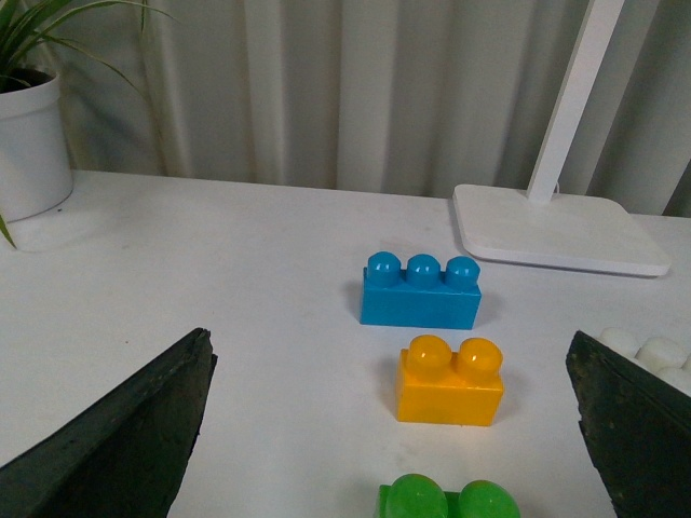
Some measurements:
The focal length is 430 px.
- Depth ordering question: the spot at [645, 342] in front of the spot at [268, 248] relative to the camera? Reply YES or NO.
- YES
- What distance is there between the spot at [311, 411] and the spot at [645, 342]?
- 27.3 centimeters
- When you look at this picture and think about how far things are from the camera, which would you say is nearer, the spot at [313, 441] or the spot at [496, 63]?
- the spot at [313, 441]
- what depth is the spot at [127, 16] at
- 57.9 centimeters
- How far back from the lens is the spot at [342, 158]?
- 65.2 centimeters
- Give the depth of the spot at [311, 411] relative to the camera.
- 30.2 centimeters
